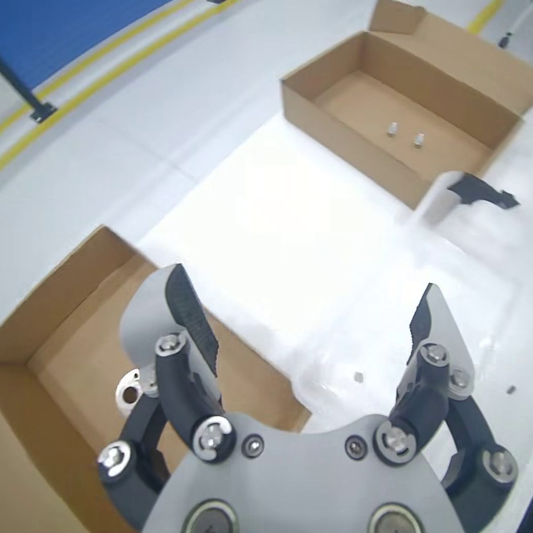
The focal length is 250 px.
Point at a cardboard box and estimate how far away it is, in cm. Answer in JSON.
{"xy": [419, 73], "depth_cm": 40.8}
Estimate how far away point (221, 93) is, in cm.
137.4
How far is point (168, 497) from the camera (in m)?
0.051
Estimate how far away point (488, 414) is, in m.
0.284
